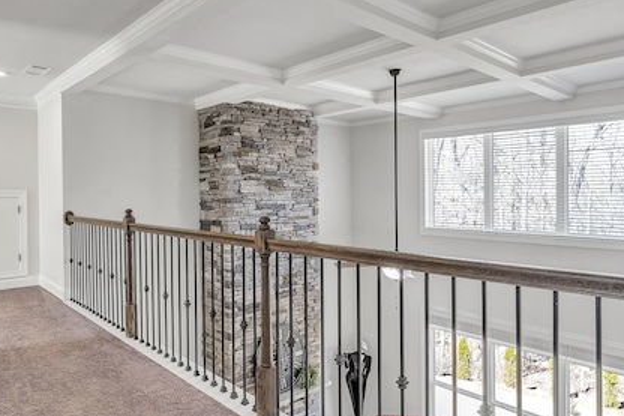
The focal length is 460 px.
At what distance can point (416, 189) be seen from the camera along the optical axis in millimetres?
7271

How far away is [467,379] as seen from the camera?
7043 mm

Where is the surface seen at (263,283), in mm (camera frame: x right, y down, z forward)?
(-275, 406, 2517)

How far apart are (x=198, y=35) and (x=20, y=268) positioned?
3921mm

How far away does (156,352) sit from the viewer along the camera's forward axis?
3.45 m

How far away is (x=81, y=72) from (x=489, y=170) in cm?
526

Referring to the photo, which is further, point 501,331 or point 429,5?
point 501,331

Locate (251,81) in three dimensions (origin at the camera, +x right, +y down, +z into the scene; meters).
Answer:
(-0.63, -1.29, 4.61)

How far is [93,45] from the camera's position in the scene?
371cm

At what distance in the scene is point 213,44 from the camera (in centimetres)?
381

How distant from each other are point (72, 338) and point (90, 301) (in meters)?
1.20

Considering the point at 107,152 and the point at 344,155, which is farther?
the point at 344,155

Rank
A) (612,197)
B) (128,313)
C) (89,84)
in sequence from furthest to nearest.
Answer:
(612,197) → (89,84) → (128,313)

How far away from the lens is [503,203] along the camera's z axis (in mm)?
6474

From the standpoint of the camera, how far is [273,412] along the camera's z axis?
250cm

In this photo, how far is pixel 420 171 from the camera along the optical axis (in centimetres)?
721

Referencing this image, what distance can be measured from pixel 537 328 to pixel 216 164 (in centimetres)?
449

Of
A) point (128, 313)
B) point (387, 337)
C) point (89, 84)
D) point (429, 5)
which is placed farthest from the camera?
point (387, 337)

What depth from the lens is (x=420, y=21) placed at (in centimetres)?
332

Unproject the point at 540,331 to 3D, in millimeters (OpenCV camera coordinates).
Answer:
(2764, 1492, 6011)

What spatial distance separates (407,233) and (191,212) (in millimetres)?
3364

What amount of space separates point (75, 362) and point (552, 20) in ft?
14.1
